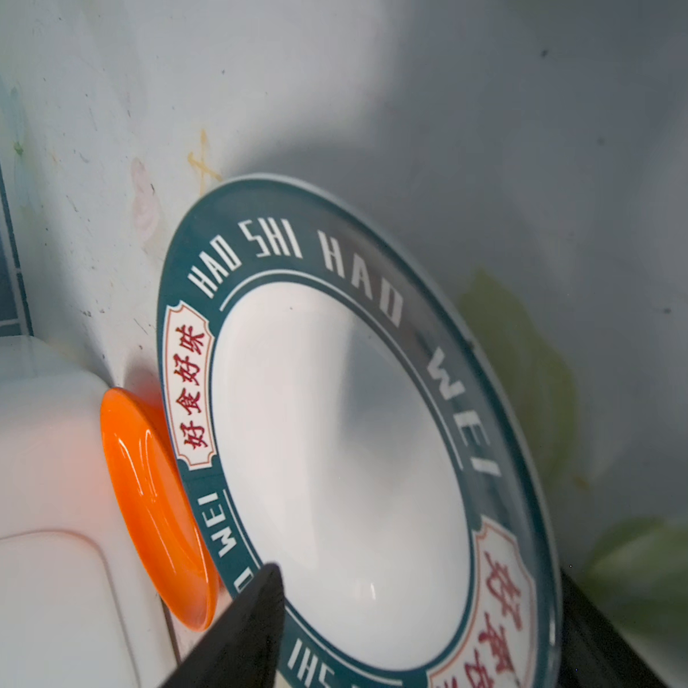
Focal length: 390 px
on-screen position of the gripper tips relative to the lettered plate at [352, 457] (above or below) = below
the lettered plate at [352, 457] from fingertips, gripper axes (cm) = left 1, up 1, forward 3
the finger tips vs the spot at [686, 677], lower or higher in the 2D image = higher
